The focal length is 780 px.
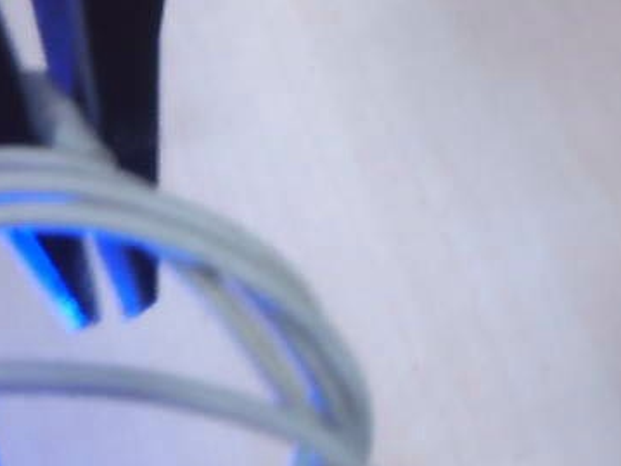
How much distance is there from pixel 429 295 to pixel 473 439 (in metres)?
0.07

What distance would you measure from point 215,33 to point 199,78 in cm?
2.7

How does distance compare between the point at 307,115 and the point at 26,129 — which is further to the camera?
the point at 307,115

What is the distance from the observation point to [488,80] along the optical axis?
1.344 feet

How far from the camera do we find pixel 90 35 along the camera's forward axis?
11.1 centimetres

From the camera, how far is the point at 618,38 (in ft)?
1.38

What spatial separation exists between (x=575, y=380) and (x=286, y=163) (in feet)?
0.57

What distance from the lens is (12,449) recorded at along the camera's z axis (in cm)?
34.5

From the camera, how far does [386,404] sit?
1.152 ft

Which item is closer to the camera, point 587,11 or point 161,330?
point 161,330

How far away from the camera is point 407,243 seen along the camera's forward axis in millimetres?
378

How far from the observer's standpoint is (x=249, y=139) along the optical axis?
1.302 feet

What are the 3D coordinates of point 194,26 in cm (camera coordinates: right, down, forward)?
(-5.8, -10.4, 41.8)

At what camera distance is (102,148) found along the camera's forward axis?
4.36 inches

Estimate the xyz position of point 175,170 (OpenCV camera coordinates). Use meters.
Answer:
(-0.064, -0.029, 0.390)

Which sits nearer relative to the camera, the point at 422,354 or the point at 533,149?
the point at 422,354

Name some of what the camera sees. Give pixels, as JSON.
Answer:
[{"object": "cable", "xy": [243, 305]}]

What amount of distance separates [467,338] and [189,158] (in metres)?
0.16
